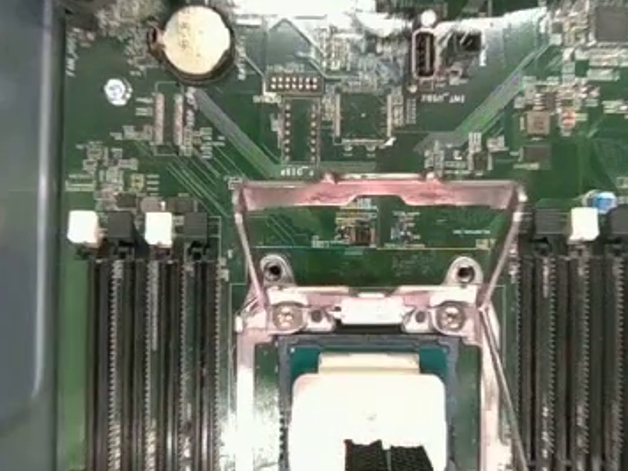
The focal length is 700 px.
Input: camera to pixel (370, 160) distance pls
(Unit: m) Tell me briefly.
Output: 0.207 metres, roughly.
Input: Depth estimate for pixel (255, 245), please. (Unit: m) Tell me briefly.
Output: Close to 0.208 metres.
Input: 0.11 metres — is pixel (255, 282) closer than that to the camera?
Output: no
